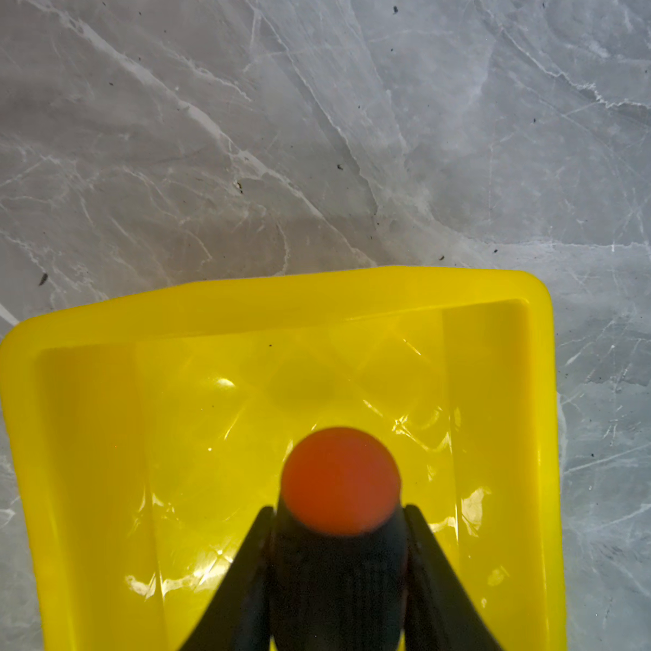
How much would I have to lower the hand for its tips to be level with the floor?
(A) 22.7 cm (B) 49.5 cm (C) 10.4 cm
(C)
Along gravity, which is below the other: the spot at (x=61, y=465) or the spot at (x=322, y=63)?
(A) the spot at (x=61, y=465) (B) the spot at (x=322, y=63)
(B)
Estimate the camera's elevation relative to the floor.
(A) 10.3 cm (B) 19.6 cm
(B)
